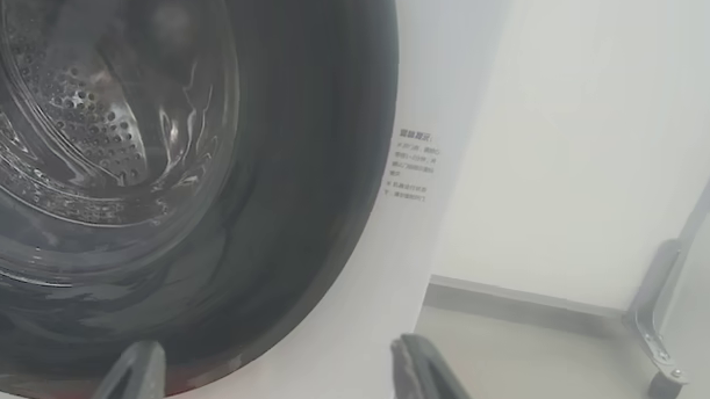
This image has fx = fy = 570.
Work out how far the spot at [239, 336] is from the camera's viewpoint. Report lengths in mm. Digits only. 362
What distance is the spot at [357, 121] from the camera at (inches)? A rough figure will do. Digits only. 12
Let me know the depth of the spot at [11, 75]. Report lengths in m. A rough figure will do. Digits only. 0.39
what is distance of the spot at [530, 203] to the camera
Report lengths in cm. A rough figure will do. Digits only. 97
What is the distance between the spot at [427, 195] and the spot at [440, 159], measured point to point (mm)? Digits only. 24
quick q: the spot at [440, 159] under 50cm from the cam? yes
